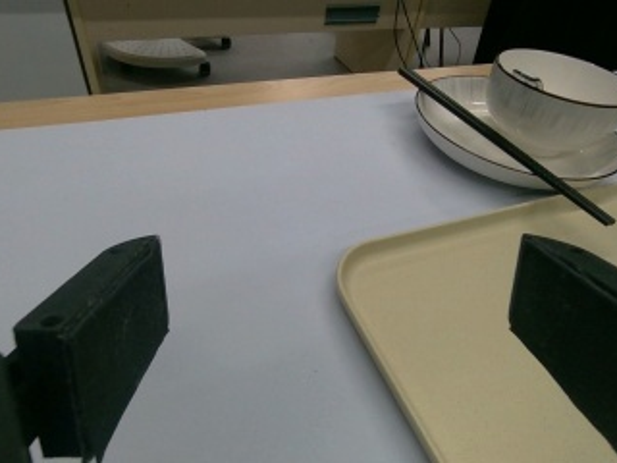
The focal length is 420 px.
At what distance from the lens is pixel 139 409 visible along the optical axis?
7.30 inches

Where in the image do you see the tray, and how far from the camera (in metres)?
(467, 319), 0.242 metres

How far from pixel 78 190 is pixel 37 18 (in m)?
1.093

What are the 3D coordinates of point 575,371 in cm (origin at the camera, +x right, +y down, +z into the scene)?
(4.9, 2.6, 7.8)

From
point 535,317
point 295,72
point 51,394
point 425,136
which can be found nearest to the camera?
point 51,394

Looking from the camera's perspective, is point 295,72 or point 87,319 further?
point 295,72

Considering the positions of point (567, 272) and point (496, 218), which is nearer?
point (567, 272)

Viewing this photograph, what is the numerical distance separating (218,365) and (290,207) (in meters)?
0.130

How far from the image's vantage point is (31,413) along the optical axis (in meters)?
0.061

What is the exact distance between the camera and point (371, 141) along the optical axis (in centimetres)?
38.1

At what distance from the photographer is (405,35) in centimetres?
157.5

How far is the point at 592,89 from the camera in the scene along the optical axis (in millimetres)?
378

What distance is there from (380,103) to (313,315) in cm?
28.3

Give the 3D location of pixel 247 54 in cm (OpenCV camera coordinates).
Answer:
(-28.8, -83.7, 197.2)

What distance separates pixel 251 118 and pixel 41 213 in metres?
0.196

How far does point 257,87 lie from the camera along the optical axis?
0.483 metres

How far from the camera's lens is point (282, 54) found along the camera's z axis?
201.8 centimetres

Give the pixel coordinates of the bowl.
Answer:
(563,99)

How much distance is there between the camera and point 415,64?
1675 mm
